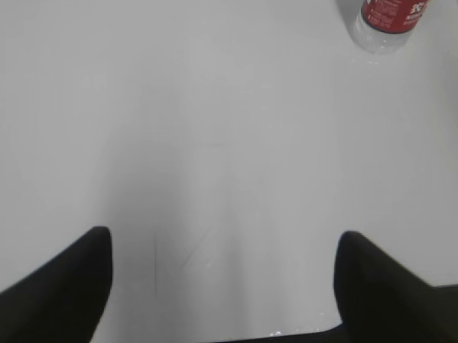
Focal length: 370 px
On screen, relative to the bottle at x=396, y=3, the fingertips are lower.
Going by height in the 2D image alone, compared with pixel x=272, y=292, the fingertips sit higher.
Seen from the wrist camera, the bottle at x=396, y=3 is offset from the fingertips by 16 cm to the right.
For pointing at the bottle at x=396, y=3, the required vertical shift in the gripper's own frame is up.
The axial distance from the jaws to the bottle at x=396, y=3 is 28 cm.
